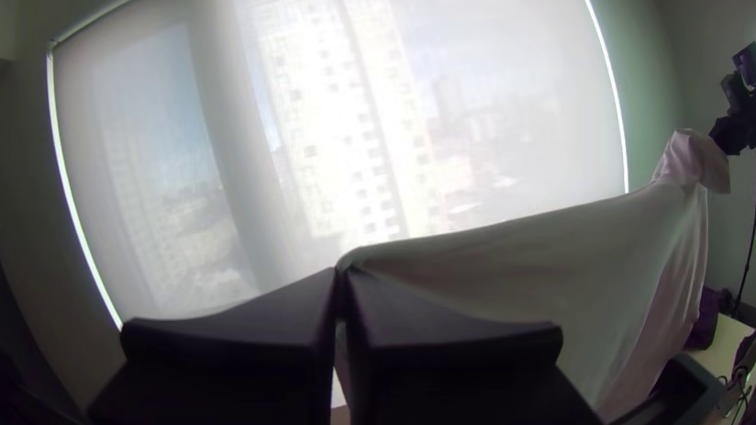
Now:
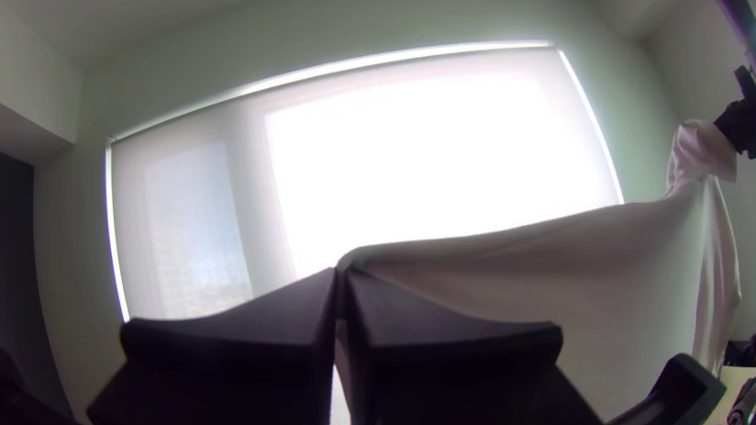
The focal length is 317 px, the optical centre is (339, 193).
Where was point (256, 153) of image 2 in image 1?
[224, 31]
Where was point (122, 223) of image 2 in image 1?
[70, 138]
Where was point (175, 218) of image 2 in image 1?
[129, 121]
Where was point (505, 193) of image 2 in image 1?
[511, 86]
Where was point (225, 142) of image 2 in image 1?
[187, 25]
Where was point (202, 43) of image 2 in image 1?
out of view
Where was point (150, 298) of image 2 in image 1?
[108, 218]
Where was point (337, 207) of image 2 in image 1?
[324, 90]
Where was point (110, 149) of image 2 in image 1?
[51, 55]
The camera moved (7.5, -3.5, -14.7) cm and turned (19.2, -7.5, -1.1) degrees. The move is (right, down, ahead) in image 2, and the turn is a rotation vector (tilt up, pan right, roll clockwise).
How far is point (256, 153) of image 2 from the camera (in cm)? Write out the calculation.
In image 1: (224, 31)
Lens distortion: too large to triangulate
Depth by eye ≈ 98.8 cm
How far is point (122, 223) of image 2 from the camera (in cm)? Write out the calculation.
In image 1: (70, 138)
Lens distortion: too large to triangulate
Depth by eye ≈ 96.7 cm
